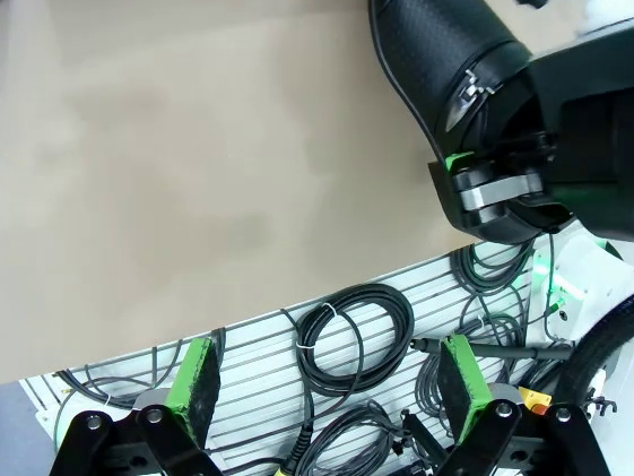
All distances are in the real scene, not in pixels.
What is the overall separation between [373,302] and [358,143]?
28.4cm

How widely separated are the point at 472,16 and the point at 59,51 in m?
0.291

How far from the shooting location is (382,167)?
0.341 meters

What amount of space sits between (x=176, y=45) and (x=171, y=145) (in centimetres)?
7.4

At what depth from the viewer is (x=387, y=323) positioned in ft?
1.906

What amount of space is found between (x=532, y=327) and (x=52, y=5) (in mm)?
840

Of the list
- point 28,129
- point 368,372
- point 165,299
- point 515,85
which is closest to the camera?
point 515,85

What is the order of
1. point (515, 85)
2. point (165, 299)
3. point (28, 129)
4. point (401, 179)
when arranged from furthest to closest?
point (401, 179), point (165, 299), point (28, 129), point (515, 85)

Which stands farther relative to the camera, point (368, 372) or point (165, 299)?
point (368, 372)

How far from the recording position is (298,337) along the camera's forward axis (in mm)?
525

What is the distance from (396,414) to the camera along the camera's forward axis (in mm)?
664

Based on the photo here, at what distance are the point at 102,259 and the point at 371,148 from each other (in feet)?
0.776

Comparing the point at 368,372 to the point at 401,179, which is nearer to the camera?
the point at 401,179

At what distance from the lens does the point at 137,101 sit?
26.4 centimetres

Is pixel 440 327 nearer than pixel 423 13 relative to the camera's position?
No

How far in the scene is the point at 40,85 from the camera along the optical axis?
0.771 ft

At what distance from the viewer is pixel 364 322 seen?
22.33 inches

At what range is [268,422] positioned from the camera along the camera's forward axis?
57.4cm

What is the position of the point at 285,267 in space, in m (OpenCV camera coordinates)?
(-0.027, 0.025, 0.343)

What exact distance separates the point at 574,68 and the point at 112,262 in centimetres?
32.3

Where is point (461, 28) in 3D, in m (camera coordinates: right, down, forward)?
(0.095, -0.136, 0.231)

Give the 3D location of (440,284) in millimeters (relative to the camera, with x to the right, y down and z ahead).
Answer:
(185, 70, 593)

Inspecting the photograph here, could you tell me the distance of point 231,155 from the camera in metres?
0.299
